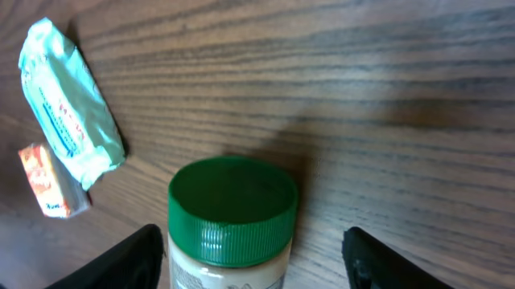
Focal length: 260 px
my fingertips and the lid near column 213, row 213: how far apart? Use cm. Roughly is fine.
Close to 2 centimeters.

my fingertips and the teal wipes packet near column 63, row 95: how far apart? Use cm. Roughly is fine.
Close to 19 centimeters.

